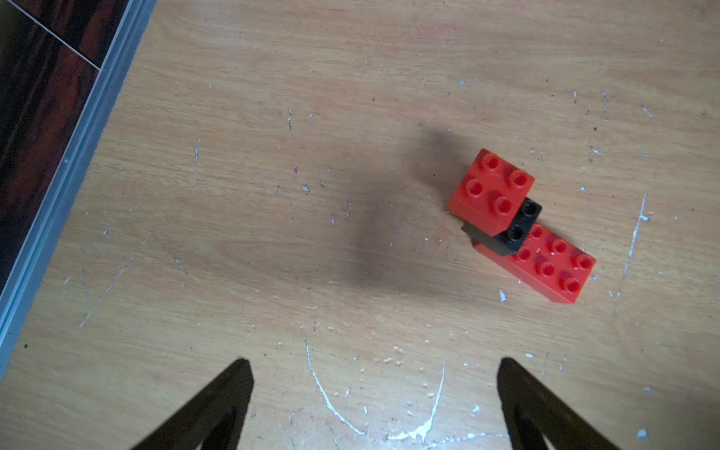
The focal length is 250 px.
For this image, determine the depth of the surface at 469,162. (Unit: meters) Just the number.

0.196

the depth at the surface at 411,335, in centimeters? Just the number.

17.6

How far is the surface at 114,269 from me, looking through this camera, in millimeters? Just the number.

202

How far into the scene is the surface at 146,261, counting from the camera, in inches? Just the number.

7.9

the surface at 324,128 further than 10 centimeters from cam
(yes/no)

Yes

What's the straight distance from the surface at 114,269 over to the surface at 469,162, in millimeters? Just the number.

292

